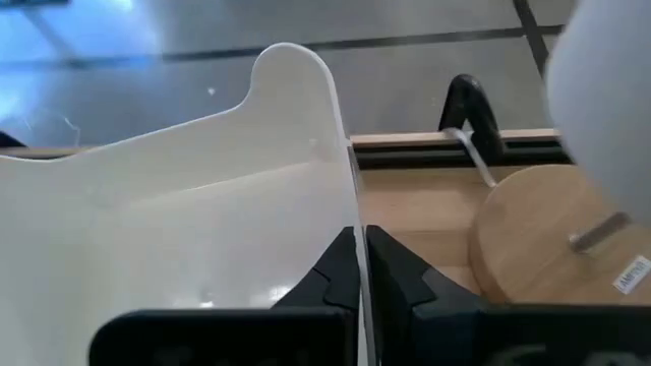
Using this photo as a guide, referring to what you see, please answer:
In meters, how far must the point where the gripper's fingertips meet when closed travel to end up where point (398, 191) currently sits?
0.217

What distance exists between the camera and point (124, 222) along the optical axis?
0.731ft

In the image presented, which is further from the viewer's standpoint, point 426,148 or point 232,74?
point 232,74

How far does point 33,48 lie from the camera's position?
2072 mm

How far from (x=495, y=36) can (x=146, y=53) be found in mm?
1935

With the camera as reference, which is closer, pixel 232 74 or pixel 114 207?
pixel 114 207

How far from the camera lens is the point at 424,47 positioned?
1719 mm

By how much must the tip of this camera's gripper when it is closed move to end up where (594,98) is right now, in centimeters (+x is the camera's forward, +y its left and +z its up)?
(0.7, -8.3, 4.9)

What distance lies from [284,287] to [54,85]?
232.8 centimetres

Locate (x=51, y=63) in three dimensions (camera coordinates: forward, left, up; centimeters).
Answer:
(196.3, 168.1, 72.7)

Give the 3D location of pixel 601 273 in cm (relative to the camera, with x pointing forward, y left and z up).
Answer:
(22.8, -18.9, -6.3)

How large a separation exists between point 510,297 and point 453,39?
1.791 m

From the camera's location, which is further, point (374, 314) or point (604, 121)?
point (604, 121)

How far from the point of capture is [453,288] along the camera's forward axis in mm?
66

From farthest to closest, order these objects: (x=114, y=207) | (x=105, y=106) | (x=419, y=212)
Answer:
(x=105, y=106) > (x=419, y=212) > (x=114, y=207)

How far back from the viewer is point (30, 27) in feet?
7.193

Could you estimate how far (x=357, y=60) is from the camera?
1.726 meters

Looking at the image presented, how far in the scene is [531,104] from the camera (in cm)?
144.1

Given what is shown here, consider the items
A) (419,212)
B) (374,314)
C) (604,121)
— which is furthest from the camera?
(419,212)

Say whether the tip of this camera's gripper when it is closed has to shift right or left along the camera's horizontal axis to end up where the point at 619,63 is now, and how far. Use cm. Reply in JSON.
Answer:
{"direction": "right", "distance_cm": 8.4}

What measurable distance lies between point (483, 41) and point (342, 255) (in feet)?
6.353

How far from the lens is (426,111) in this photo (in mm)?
1498

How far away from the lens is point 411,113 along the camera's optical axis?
1.501 m

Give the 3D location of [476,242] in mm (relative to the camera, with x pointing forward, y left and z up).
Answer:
(259, -115, -46)

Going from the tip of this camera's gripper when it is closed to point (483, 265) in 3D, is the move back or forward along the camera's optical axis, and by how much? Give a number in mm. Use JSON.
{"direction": "forward", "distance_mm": 140}

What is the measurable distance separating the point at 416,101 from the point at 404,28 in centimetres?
53.9

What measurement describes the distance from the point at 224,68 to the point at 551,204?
176.7 cm
